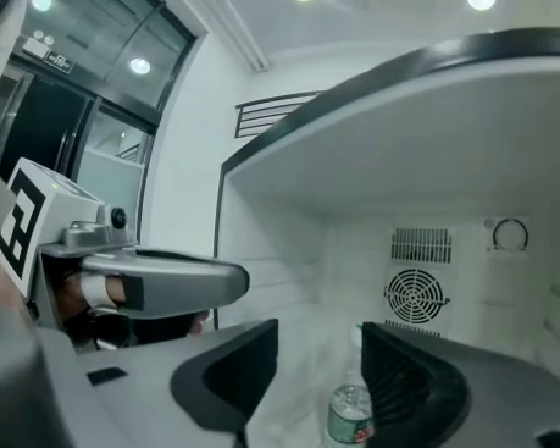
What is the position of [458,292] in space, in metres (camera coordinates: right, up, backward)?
(0.224, -0.088, -0.156)

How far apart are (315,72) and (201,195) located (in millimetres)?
3127

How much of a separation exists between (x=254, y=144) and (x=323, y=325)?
34.4 cm

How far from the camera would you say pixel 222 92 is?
306.0cm

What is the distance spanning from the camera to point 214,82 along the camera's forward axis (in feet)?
9.304

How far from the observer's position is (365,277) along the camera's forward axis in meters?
0.277

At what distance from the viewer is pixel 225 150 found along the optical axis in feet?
10.860

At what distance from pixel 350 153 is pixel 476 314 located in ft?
0.827

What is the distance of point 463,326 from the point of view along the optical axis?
0.462 ft

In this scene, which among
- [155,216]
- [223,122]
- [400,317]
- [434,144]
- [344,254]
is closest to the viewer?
[434,144]

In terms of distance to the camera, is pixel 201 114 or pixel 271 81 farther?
pixel 271 81

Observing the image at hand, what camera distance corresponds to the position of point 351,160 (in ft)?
0.444

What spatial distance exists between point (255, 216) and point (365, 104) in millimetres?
208

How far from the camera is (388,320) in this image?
231mm

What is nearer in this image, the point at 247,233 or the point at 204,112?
the point at 247,233

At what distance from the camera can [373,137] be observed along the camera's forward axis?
102mm

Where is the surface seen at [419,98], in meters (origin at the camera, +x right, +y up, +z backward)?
(0.063, 0.063, -0.062)

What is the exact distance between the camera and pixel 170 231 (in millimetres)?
2481

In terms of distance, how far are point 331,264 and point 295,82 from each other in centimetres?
399.5

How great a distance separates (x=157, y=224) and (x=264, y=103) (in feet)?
9.216

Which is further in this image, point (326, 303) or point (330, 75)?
point (330, 75)

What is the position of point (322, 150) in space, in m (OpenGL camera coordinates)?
(0.031, 0.057, -0.133)

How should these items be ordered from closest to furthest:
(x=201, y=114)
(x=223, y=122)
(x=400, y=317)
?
1. (x=400, y=317)
2. (x=201, y=114)
3. (x=223, y=122)
